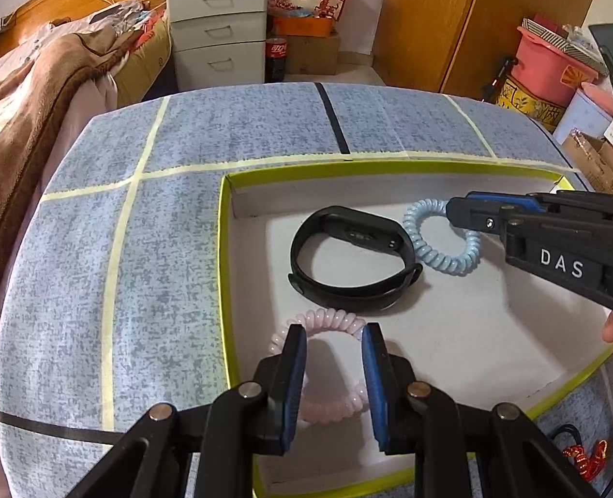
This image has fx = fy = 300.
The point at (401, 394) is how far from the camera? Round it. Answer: 3 inches
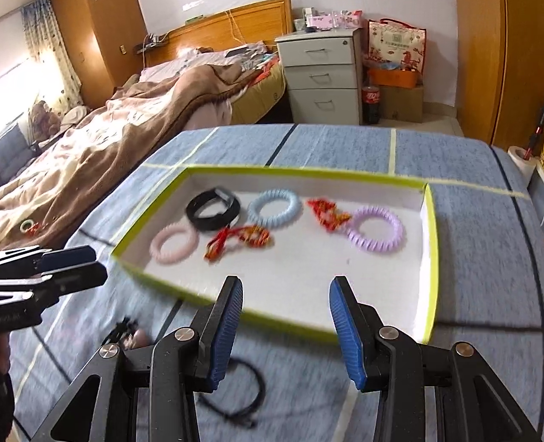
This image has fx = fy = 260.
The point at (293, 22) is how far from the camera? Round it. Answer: 52 inches
